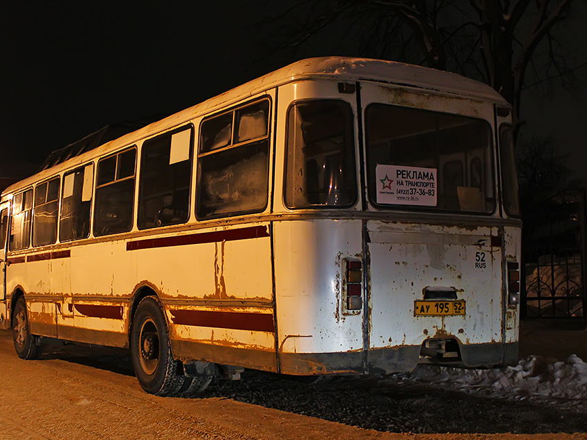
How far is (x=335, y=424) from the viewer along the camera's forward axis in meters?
6.28

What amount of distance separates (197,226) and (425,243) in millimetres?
2252

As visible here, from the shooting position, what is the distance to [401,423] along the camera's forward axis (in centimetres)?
629

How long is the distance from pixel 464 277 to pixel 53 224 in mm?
6813

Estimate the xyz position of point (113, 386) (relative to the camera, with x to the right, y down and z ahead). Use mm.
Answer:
(-2142, 1973, 8505)

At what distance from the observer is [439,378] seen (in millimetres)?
8613

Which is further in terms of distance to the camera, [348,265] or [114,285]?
[114,285]

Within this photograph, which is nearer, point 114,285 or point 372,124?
point 372,124

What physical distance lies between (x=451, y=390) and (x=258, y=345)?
286cm

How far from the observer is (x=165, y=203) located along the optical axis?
7785mm

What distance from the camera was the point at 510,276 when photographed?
6883 mm

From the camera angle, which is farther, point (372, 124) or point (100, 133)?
point (100, 133)

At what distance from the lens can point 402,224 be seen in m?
6.24

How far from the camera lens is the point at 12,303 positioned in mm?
12412

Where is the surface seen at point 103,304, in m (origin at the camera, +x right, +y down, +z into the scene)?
(-2.41, 1.07, 9.05)

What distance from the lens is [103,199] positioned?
9.30 metres

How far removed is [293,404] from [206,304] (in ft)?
4.57

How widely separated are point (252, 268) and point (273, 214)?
56 cm

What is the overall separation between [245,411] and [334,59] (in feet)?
11.1

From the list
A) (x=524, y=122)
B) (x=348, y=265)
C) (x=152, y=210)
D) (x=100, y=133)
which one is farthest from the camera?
(x=524, y=122)

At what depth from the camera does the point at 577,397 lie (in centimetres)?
736

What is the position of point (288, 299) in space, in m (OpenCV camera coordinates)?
(-0.04, 0.65, 5.88)

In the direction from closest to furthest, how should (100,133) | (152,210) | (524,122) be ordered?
(152,210)
(100,133)
(524,122)
